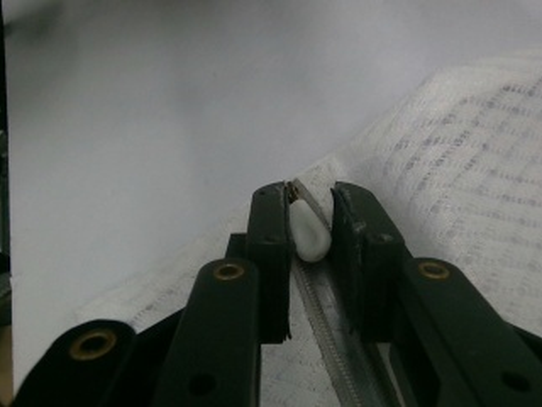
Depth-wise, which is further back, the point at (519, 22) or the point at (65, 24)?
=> The point at (65, 24)
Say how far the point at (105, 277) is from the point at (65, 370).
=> Approximately 10.1 cm
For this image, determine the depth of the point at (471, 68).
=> Approximately 12.1 cm
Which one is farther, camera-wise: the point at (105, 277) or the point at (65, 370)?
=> The point at (105, 277)
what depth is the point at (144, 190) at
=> Approximately 15.7 cm
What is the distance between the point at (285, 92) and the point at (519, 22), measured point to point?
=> Approximately 8.8 cm
